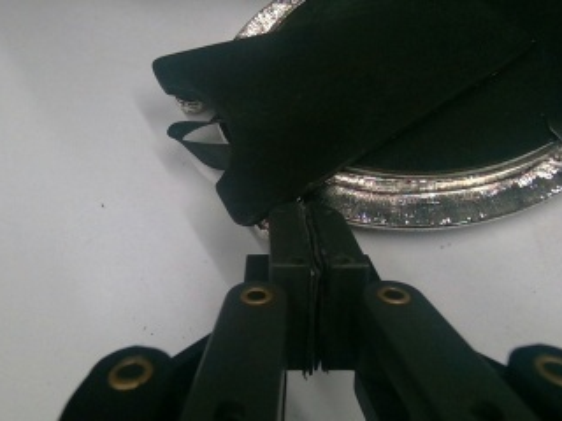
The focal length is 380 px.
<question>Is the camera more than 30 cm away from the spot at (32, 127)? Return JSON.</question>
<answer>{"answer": false}</answer>
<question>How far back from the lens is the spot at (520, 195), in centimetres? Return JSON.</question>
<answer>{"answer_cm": 10.9}</answer>
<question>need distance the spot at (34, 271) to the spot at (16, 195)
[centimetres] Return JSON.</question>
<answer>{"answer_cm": 2.8}</answer>
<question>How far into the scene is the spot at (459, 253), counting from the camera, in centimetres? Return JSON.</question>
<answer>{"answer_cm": 11.9}</answer>
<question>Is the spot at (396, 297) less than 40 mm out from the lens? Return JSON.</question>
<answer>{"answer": false}</answer>
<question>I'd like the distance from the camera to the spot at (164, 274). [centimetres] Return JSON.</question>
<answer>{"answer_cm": 11.1}</answer>
